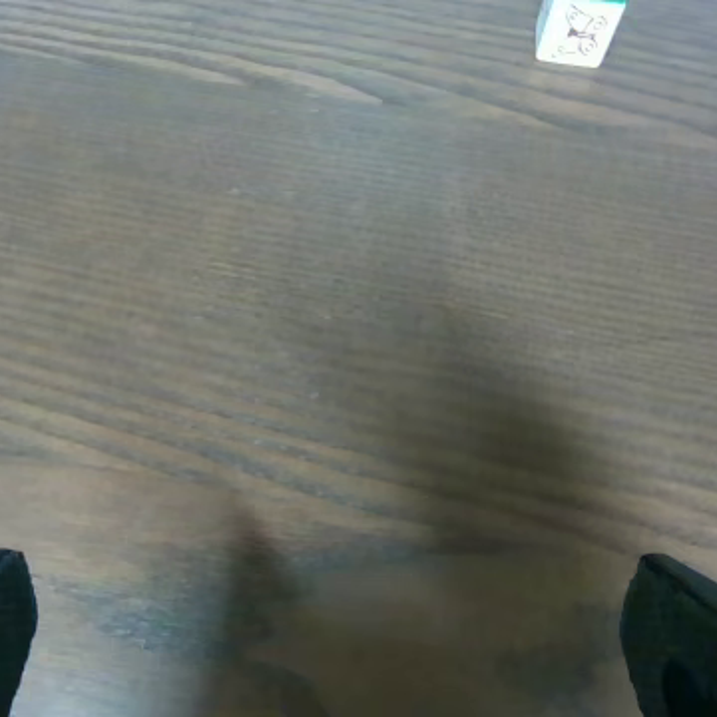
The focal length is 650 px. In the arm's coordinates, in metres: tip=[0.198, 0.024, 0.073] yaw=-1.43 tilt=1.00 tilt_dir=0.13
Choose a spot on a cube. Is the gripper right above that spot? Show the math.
Cube: pixel (582, 40)
Spot straight below the gripper: (311, 659)
Offset right in the image ≈ 0.116 m
Offset up in the image ≈ 0.251 m
Image right, in the arm's axes = (cos(yaw), sin(yaw)) = (cos(-1.43), sin(-1.43)) = (0.140, -0.990)
Image up, in the arm's axes = (-sin(yaw), cos(yaw)) = (0.990, 0.140)
Move = offset right × image right + offset up × image up = 0.116 × (0.140, -0.990) + 0.251 × (0.990, 0.140) = (0.265, -0.080) m
Target = tip + move = (0.198, 0.024) + (0.265, -0.080) = (0.463, -0.056) m
Length of the move = √(0.265² + (-0.080)²) = 0.277 m
Lined up (within 0.02 m)? 0.277 ≥ 0.02, so no
